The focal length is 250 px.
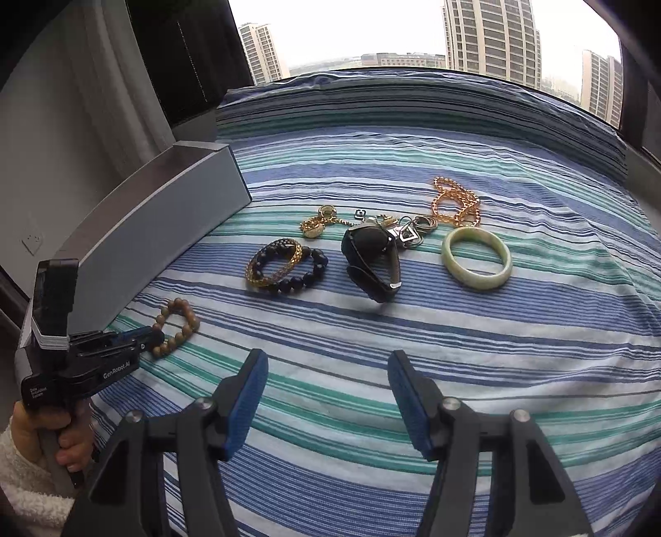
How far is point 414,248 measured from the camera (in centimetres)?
25.0

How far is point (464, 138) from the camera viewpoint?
0.406 metres

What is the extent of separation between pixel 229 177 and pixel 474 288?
33.4 cm

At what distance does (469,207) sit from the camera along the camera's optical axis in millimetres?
261

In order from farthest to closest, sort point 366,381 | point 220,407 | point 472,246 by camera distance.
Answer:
point 472,246, point 366,381, point 220,407

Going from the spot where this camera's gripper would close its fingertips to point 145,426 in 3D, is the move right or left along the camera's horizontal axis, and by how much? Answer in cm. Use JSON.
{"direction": "left", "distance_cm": 6.3}

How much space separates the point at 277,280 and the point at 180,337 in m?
0.120

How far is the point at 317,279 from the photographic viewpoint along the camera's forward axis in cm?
24.8

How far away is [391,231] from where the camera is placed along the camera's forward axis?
256 mm

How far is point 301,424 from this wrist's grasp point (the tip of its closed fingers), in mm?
78

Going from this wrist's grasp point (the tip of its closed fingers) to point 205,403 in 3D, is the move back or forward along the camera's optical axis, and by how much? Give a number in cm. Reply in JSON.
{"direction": "back", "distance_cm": 5.5}

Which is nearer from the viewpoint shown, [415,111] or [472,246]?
[472,246]

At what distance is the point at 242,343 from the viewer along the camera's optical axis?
0.220m

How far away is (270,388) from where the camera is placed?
0.620 ft

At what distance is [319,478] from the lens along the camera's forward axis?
14.0cm

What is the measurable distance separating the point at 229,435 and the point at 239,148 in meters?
0.673

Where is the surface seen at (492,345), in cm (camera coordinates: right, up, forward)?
(13.5, -4.9, 17.1)

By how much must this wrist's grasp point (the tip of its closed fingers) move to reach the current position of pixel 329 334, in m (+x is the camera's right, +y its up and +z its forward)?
(0.001, -0.004, 0.081)

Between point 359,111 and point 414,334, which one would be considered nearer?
point 414,334

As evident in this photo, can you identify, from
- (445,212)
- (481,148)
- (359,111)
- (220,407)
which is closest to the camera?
(220,407)

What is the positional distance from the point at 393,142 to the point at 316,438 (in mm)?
483

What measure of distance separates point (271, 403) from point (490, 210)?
1.075 feet

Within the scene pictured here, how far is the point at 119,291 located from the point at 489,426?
40.5cm

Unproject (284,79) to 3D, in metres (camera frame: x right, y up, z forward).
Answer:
(-0.127, 0.626, 0.574)

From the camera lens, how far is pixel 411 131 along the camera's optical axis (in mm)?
446

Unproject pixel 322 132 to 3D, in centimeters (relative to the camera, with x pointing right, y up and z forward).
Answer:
(-0.9, 35.5, 51.2)

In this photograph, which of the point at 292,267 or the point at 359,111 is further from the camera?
the point at 359,111
